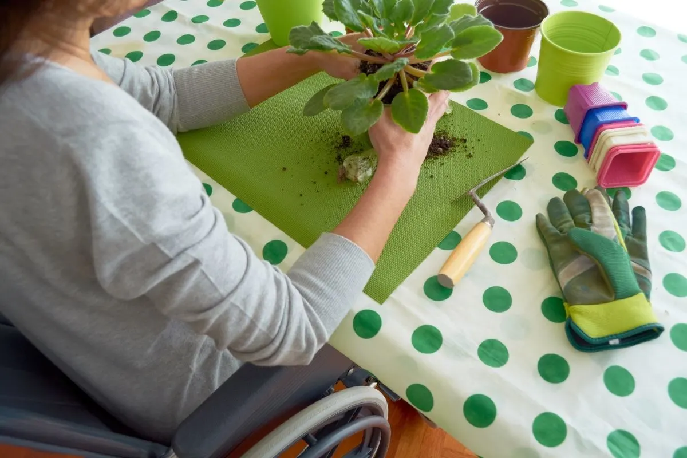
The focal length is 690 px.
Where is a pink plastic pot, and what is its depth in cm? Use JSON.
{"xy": [587, 103], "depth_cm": 95.2}
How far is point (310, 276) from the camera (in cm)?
82.3
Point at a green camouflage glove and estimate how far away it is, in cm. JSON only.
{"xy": [600, 269], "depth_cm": 82.6}
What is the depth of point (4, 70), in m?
0.649
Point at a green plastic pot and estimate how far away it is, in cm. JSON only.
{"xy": [573, 52], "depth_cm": 96.0}
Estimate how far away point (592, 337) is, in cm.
78.0
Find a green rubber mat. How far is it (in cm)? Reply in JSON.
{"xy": [310, 167], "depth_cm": 98.4}
